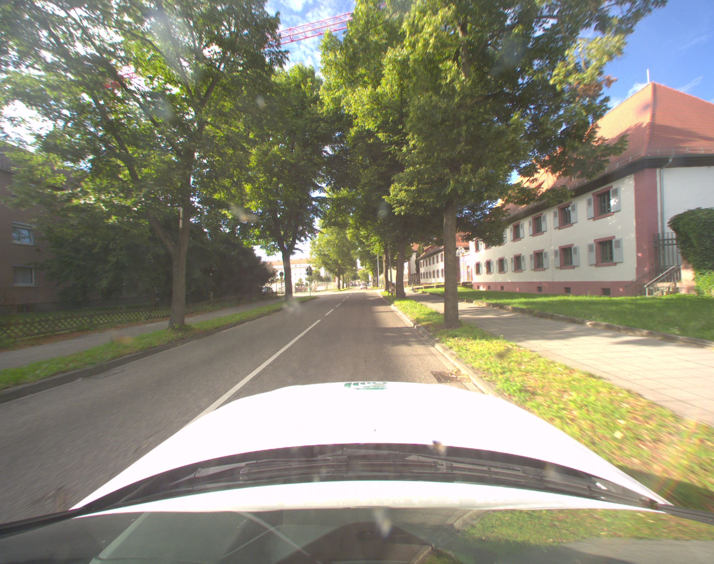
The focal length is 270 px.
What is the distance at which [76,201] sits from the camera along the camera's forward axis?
7.29 meters

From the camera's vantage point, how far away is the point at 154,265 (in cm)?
1815

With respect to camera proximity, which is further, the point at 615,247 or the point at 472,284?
the point at 472,284

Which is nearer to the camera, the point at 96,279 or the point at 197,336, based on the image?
the point at 197,336

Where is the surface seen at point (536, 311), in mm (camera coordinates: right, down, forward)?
(5959, 1041, 9119)

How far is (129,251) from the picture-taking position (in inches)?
636

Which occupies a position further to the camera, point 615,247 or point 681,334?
point 615,247

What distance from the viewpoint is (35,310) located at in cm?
1834

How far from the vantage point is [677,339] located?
5011 mm

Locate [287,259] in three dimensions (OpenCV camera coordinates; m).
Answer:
(-5.84, -1.65, 20.87)

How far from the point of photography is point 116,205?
638 cm

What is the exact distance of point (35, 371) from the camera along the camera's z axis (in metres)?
4.74

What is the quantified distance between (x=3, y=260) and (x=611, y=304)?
32268 millimetres

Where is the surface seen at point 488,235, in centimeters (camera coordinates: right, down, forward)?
(739, -262, 1565)

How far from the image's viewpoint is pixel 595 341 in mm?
5355

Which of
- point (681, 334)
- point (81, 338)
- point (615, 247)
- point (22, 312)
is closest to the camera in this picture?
point (681, 334)

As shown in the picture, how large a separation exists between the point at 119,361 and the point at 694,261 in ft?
69.0

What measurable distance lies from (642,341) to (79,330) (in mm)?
15620

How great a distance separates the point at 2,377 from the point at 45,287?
21908 millimetres

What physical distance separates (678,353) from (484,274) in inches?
1208

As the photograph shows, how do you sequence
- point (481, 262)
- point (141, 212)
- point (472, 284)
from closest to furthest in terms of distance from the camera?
point (141, 212), point (481, 262), point (472, 284)

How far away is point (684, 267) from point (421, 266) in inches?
2301

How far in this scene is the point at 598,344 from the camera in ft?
16.8
